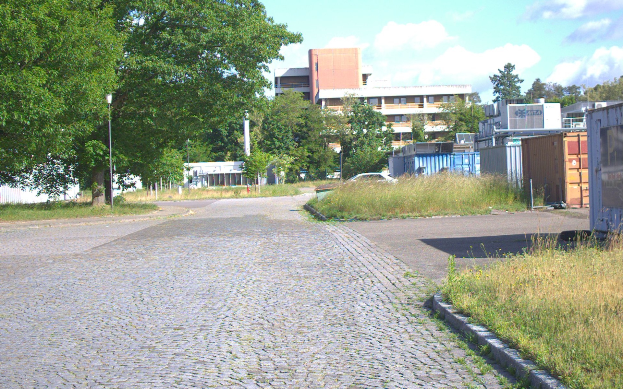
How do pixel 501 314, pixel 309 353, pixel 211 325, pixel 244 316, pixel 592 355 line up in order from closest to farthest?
pixel 592 355 < pixel 309 353 < pixel 501 314 < pixel 211 325 < pixel 244 316

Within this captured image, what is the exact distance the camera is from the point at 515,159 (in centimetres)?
4765

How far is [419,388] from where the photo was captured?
815cm

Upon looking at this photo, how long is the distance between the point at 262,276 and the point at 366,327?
5717 millimetres

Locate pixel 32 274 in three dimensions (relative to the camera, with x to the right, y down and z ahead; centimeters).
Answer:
(-446, 133, 1787)

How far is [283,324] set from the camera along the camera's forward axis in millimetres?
11483

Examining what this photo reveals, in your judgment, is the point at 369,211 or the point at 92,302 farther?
the point at 369,211

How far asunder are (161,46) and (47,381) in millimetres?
45485

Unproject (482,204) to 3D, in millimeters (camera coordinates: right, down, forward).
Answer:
(5828, 455, 37368)

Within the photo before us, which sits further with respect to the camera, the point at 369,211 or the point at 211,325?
the point at 369,211

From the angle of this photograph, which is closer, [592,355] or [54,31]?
[592,355]

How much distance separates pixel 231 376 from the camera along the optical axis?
8393mm

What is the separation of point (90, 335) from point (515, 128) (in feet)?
201

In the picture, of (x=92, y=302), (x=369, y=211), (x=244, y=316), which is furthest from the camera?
(x=369, y=211)

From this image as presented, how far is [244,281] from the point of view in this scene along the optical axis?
15874mm

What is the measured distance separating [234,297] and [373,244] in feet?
35.2

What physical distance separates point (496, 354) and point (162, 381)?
2.87m

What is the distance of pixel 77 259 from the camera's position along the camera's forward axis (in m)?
21.1

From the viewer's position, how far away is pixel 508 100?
75899mm

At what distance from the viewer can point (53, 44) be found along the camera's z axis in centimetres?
3762

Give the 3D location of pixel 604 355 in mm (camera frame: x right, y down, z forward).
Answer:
(2073, 1155, 7816)

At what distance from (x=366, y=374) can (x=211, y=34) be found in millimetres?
43630

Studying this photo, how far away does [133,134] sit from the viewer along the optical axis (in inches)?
2137
